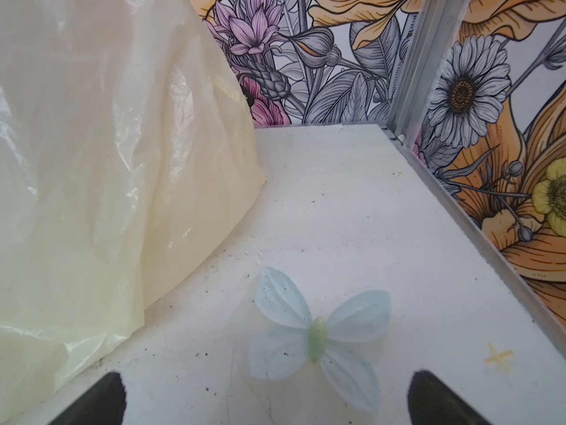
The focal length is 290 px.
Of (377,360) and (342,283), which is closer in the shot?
(377,360)

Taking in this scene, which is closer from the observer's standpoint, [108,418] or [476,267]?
[108,418]

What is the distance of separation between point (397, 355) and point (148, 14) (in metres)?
0.243

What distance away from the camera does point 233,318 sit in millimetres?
213

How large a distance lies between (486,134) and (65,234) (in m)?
0.417

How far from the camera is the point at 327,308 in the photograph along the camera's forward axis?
0.225m

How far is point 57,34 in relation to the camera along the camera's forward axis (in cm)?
12.5

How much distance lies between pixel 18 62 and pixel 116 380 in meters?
0.128

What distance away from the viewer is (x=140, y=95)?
0.143 m

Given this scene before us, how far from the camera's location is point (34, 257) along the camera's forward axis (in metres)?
0.132

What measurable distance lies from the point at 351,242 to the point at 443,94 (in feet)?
0.902

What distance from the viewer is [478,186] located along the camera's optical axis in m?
0.370

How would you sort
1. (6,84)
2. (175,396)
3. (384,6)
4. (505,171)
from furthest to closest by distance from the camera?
(384,6) > (505,171) > (175,396) > (6,84)

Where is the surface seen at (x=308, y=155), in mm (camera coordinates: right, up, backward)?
(31, 66, -373)

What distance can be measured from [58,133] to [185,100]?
0.063m

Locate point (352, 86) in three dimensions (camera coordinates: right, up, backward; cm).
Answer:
(10.3, 17.5, -44.9)

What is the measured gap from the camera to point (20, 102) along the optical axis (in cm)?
12.0

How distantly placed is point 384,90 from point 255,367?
41.9 cm

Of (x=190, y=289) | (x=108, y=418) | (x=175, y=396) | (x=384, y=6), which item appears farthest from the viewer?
(x=384, y=6)

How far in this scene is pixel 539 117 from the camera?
29.7 centimetres

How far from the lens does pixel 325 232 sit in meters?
0.280

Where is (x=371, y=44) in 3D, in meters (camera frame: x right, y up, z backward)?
(0.121, 0.215, -0.416)

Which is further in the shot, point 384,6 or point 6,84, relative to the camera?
point 384,6
